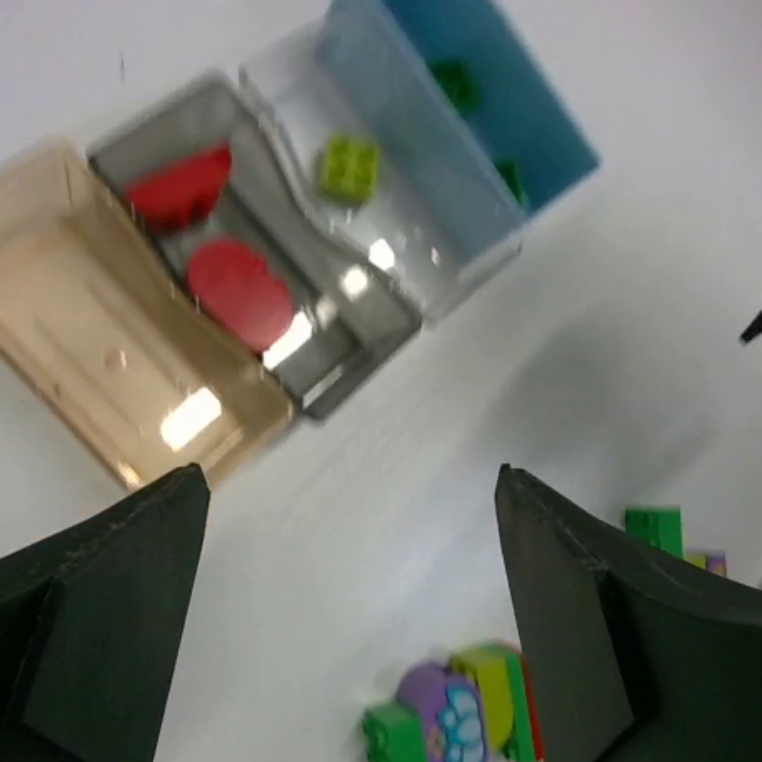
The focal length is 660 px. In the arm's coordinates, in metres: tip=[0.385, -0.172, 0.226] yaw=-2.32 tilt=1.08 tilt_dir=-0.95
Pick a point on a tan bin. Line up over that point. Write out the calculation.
Tan bin: pixel (74, 319)
Where the gripper would land: (226, 504)
Offset right in the image ≈ -0.081 m
Offset up in the image ≈ 0.094 m
Image right, in the arm's axes = (cos(yaw), sin(yaw)) = (cos(-2.32), sin(-2.32)) = (-0.681, -0.732)
Image up, in the arm's axes = (-sin(yaw), cos(yaw)) = (0.732, -0.681)
Move = offset right × image right + offset up × image up = -0.081 × (-0.681, -0.732) + 0.094 × (0.732, -0.681) = (0.124, -0.005) m
New position = tip + move = (0.385, -0.172) + (0.124, -0.005) = (0.509, -0.177) m
Distance to move = √(0.124² + (-0.005)²) = 0.124 m
Lined up already (within 0.02 m)? 0.124 ≥ 0.02, so no
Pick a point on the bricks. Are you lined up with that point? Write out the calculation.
Bricks: pixel (456, 734)
Where the gripper would land: (226, 504)
Offset right in the image ≈ 0.122 m
Offset up in the image ≈ -0.124 m
Image right, in the arm's axes = (cos(yaw), sin(yaw)) = (cos(-2.32), sin(-2.32)) = (-0.681, -0.732)
Image up, in the arm's axes = (-sin(yaw), cos(yaw)) = (0.732, -0.681)
Move = offset right × image right + offset up × image up = 0.122 × (-0.681, -0.732) + (-0.124) × (0.732, -0.681) = (-0.174, -0.005) m
New position = tip + move = (0.385, -0.172) + (-0.174, -0.005) = (0.211, -0.177) m
Distance to move = √((-0.174)² + (-0.005)²) = 0.174 m
Lined up (within 0.02 m)? 0.174 ≥ 0.02, so no
